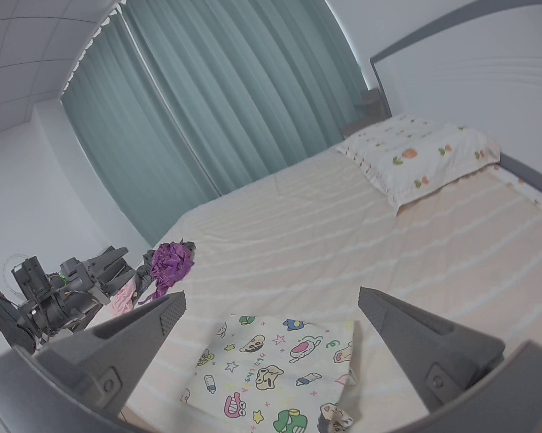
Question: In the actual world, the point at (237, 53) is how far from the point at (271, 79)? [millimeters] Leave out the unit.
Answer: 368

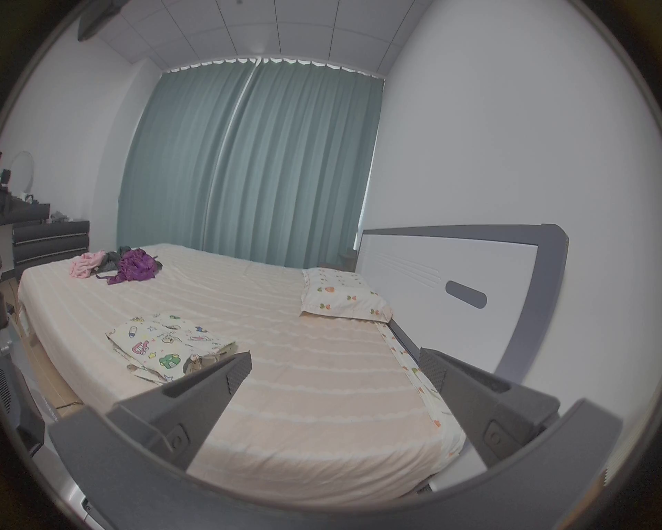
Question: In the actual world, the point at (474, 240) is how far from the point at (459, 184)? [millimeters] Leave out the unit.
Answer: 223

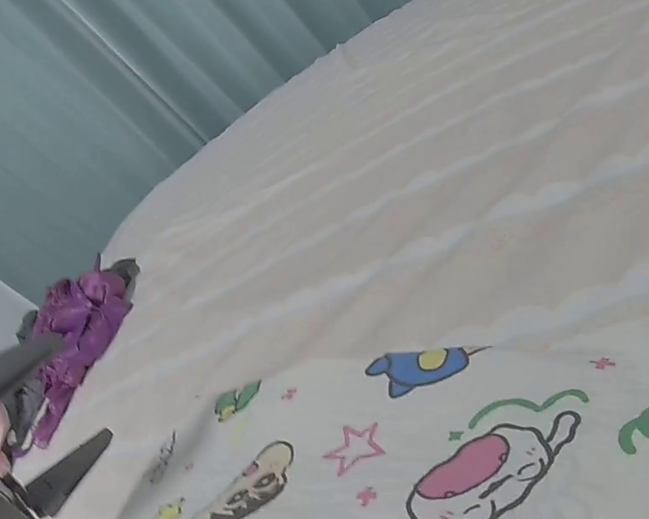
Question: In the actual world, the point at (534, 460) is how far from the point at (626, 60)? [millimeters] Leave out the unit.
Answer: 298

